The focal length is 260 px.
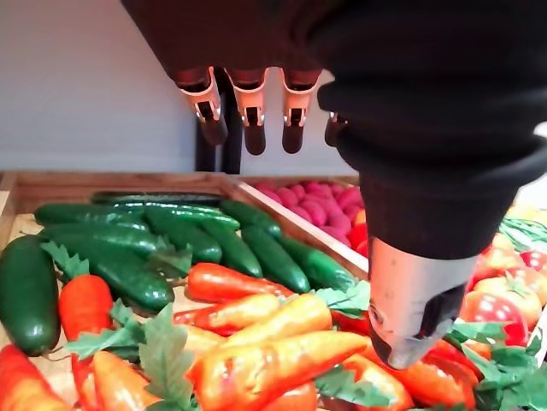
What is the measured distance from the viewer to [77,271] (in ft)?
0.857

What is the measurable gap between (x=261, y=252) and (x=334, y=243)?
0.391ft

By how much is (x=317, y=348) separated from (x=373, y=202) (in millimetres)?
172

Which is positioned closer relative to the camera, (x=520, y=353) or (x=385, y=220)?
(x=385, y=220)

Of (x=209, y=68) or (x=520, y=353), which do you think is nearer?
(x=209, y=68)

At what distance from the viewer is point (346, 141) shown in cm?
7.0

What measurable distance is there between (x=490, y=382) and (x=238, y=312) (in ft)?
0.717

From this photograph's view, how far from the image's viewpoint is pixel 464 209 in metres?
0.065

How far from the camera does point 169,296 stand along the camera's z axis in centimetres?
27.3

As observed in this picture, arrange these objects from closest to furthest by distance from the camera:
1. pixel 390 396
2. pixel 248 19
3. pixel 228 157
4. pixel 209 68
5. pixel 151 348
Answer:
pixel 248 19
pixel 209 68
pixel 151 348
pixel 390 396
pixel 228 157

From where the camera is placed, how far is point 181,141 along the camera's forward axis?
0.603 m

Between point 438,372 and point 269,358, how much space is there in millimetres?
144

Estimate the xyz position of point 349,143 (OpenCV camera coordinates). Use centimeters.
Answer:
(1.8, -1.9, 6.9)

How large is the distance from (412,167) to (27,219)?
50.0 cm

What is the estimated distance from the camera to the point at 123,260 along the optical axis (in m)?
0.295

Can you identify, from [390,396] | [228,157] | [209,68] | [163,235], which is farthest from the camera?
[228,157]

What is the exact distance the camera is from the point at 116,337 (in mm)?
191

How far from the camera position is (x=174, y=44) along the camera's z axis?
76mm

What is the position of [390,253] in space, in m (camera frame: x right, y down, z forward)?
(0.035, 0.013, 0.082)

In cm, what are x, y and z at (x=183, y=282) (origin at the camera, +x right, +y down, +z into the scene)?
(-11.8, 8.3, 31.4)

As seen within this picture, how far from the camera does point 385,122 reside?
5.6 cm

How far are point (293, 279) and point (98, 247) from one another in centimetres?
23.8

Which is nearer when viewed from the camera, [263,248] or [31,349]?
[31,349]
